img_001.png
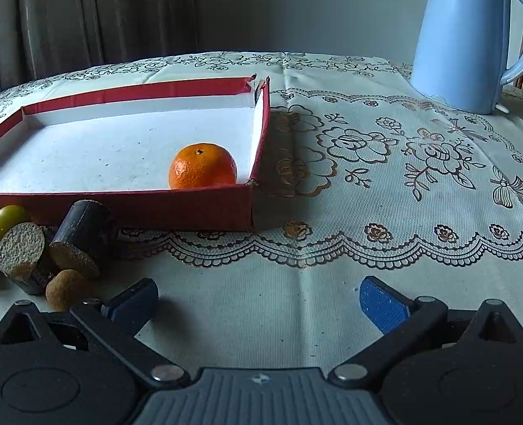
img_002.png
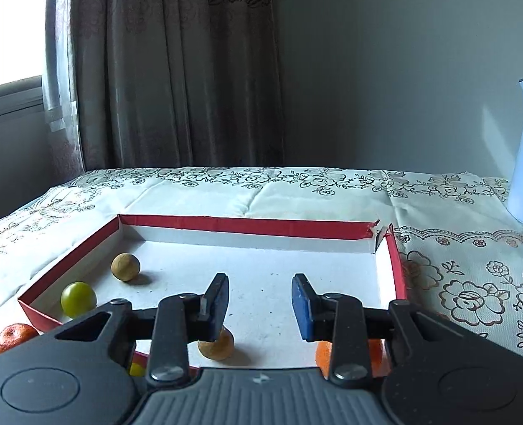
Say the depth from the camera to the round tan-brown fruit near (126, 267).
28.6 centimeters
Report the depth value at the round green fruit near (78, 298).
23.1 centimeters
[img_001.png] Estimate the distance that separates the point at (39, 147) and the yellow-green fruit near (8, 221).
16.7 centimeters
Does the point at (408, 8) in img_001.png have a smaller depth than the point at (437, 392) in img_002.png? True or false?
false
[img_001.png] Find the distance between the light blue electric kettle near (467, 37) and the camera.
31.4 centimeters
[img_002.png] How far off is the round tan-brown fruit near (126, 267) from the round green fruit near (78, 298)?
6.4 centimeters
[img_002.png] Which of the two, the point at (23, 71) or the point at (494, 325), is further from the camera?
the point at (23, 71)
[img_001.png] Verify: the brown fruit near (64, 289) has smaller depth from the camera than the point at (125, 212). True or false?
true
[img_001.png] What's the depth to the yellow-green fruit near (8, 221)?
15.4 centimeters
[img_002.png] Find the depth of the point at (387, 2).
85.1 centimeters
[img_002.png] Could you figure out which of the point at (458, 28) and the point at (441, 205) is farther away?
the point at (458, 28)
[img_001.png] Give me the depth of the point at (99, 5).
70.8 centimeters
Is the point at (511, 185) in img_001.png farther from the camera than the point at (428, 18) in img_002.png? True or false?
false
